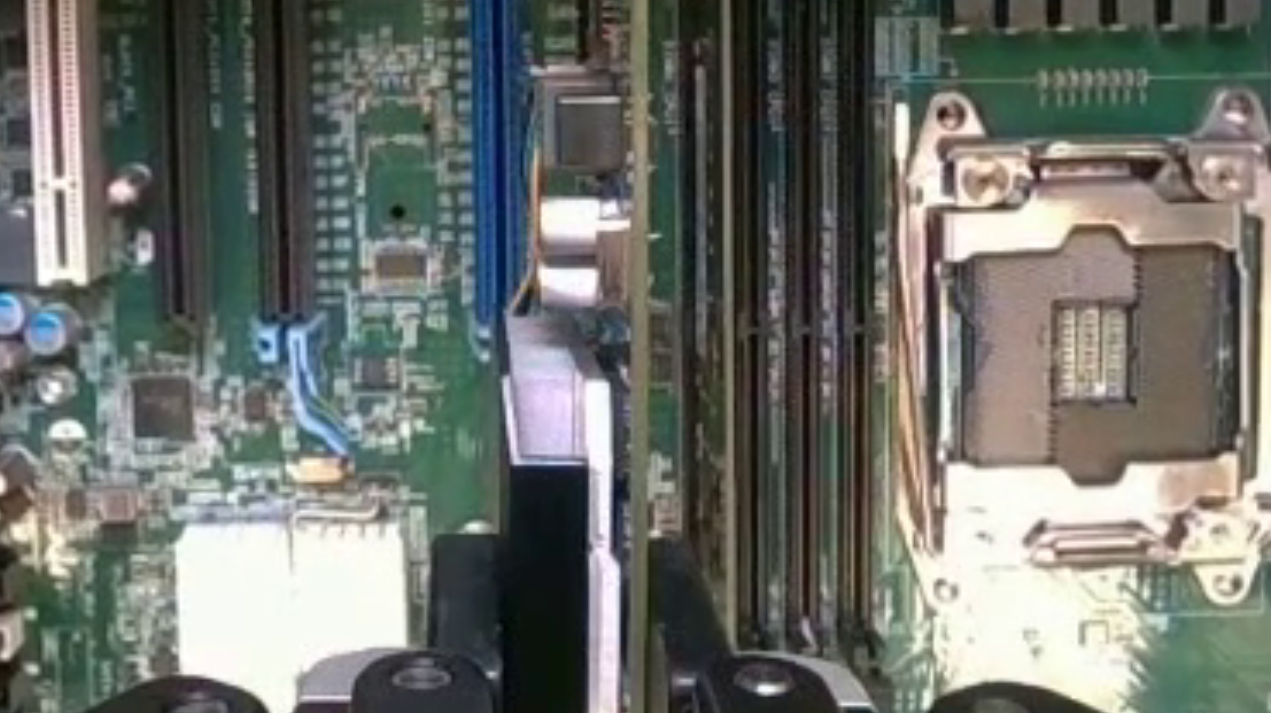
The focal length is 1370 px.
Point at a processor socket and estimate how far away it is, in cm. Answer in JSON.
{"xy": [1097, 287], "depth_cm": 26.2}
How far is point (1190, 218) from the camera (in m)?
0.26
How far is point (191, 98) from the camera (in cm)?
25.9
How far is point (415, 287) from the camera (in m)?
0.26
